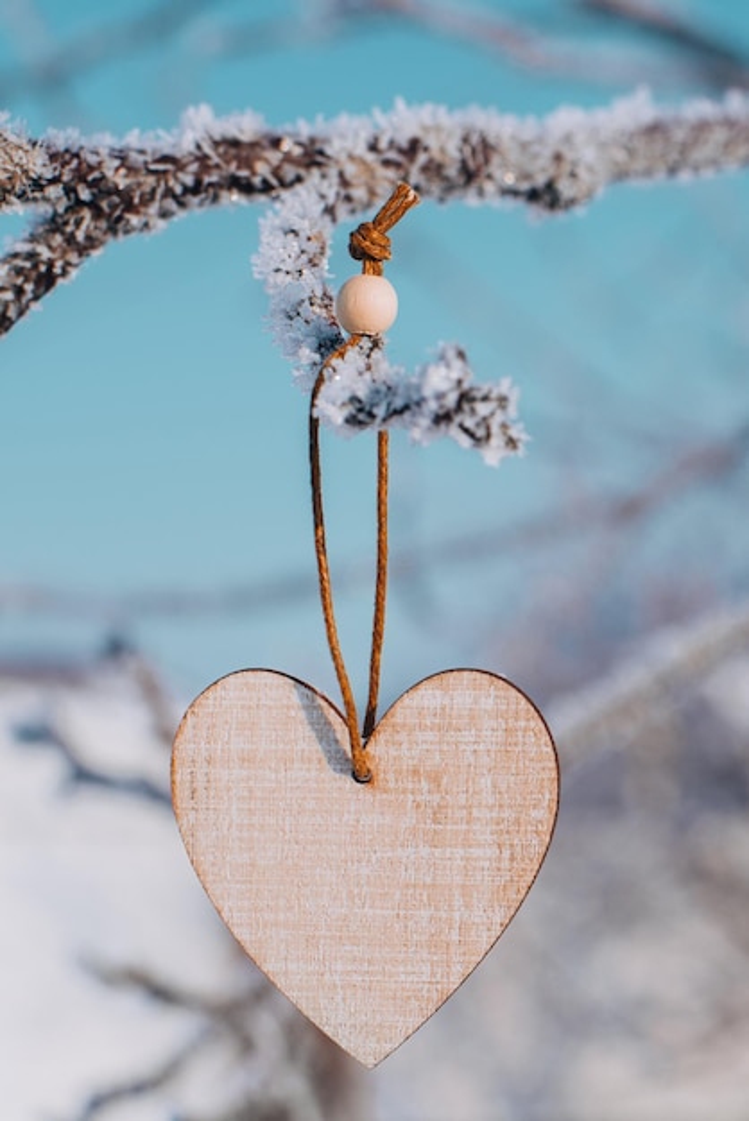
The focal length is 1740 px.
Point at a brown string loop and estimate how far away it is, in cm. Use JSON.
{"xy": [370, 258], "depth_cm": 35.2}
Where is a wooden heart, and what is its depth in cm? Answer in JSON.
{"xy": [366, 846], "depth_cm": 37.2}
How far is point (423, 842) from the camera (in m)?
0.374
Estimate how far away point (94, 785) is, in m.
0.499
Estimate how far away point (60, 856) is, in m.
0.460
